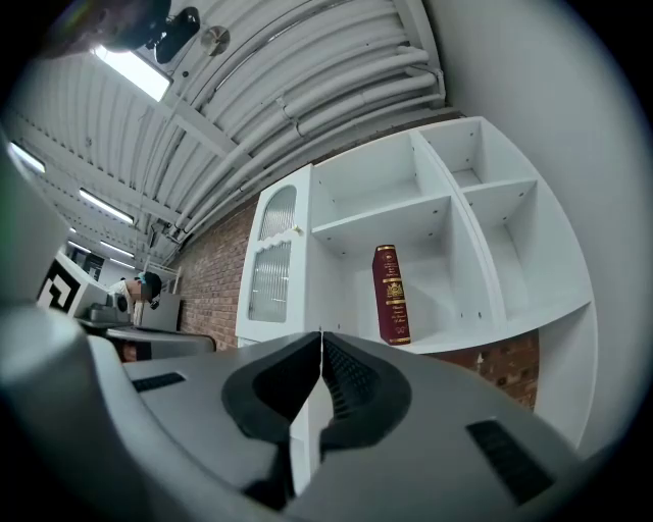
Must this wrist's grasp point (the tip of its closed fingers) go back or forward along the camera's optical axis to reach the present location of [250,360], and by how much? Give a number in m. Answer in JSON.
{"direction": "back", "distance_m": 0.048}

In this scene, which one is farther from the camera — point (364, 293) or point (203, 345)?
point (364, 293)

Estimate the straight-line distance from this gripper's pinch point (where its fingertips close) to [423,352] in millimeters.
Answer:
247

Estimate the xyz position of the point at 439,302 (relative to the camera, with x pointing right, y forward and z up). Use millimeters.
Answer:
(363, 423, -140)

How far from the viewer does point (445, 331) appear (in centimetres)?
38.4

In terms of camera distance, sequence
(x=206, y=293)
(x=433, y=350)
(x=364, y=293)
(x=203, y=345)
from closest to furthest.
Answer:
(x=203, y=345), (x=433, y=350), (x=364, y=293), (x=206, y=293)

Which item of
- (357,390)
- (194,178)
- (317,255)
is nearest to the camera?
(357,390)

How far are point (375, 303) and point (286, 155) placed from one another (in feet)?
4.361

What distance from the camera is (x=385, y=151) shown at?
1.583 feet

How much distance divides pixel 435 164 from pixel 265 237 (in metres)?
0.591

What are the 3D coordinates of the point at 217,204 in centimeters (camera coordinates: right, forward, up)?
(-131.3, 157.9, 66.1)

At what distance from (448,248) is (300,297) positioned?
448 millimetres

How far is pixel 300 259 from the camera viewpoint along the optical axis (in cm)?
41.3

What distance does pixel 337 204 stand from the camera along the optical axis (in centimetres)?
72.1

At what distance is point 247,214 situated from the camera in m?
1.394

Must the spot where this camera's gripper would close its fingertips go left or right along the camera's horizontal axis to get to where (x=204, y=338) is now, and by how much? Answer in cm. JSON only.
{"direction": "left", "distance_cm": 11.3}

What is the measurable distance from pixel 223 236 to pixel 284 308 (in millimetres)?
1590

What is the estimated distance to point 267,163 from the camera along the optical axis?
1.181 m

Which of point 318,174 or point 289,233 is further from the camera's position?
point 318,174

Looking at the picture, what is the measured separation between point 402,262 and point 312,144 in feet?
3.566

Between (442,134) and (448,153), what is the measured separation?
92mm

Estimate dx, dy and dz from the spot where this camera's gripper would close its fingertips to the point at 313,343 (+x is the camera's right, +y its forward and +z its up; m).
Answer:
(-0.002, -0.010, -0.004)

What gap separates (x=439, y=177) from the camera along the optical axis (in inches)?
12.73

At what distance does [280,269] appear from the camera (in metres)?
0.452

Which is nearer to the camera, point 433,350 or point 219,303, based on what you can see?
point 433,350

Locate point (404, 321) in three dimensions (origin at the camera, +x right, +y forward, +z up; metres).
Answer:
(0.160, 0.284, -0.129)

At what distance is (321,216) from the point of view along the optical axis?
54.1 centimetres
